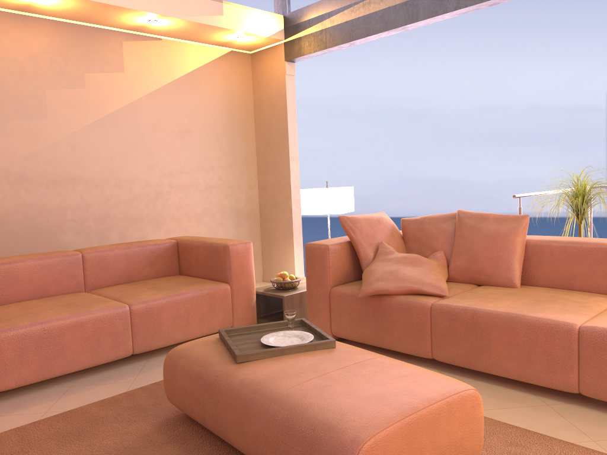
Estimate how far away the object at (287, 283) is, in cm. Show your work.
Opposite edges: (270, 281), (300, 280)
Real span ≈ 22.9 cm
Span in pixels = √((300 - 270)² + (281 - 280)²) = 30 px
Focal length ≈ 530 px
Depth = focal length · real span / span in pixels = 530 · 22.9 / 30 = 404.6 cm
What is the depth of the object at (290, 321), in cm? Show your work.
Opposite edges: (290, 309), (290, 330)
Real span ≈ 9.8 cm
Span in pixels = 330 - 309 = 21 px
Depth = focal length · real span / span in pixels = 530 · 9.8 / 21 = 247.3 cm
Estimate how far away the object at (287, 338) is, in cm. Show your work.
Opposite edges: (261, 341), (313, 334)
Real span ≈ 23.7 cm
Span in pixels = √((313 - 261)² + (341 - 334)²) = 52 px
Depth = focal length · real span / span in pixels = 530 · 23.7 / 52 = 241.6 cm
